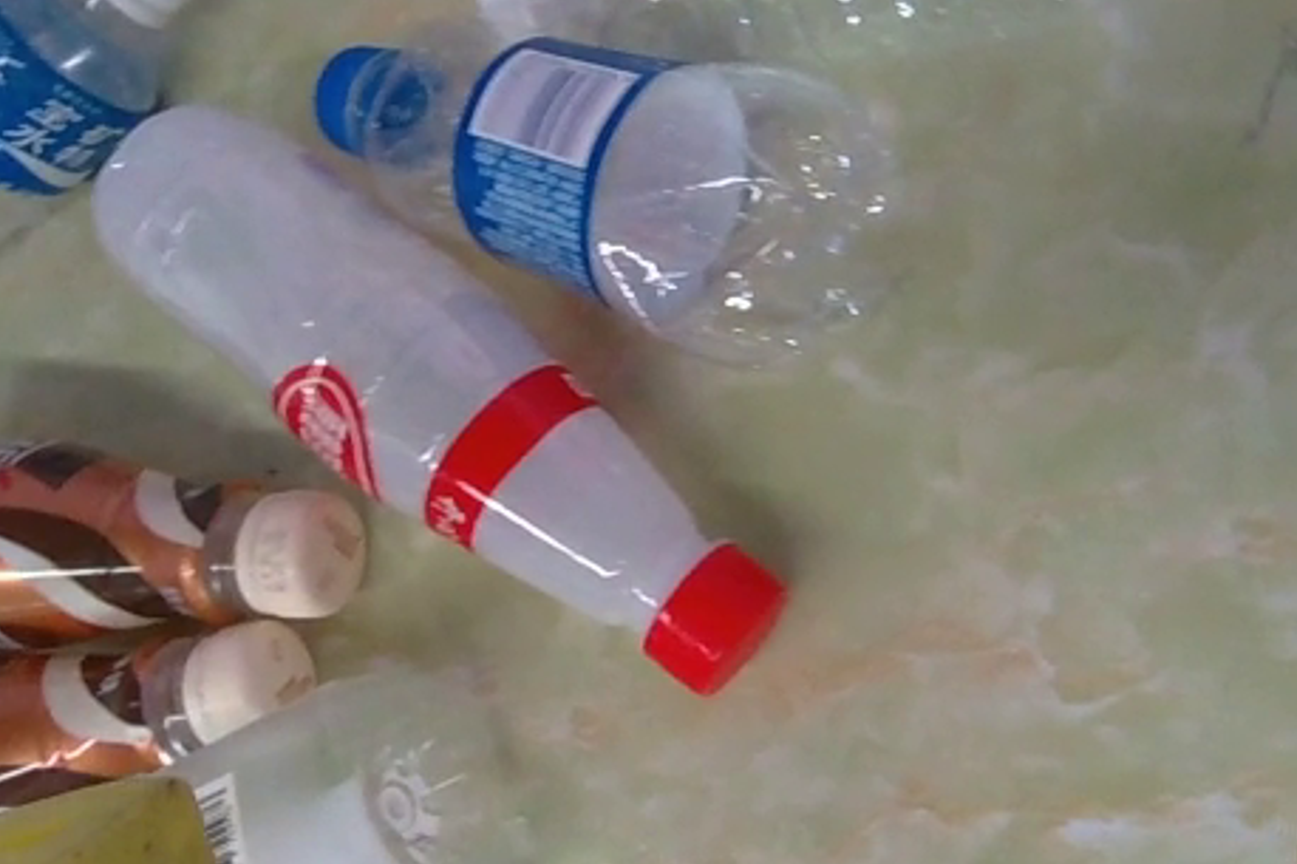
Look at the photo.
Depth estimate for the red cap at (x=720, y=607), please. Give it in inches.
~9.0 inches
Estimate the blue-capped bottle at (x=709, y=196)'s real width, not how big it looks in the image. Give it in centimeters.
~5.2 centimeters
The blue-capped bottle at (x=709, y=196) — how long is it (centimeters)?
~12.5 centimeters
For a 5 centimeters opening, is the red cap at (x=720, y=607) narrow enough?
Yes
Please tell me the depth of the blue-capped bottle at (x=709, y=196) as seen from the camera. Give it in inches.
~8.7 inches
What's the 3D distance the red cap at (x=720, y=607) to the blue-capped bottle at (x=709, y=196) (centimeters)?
~8.4 centimeters
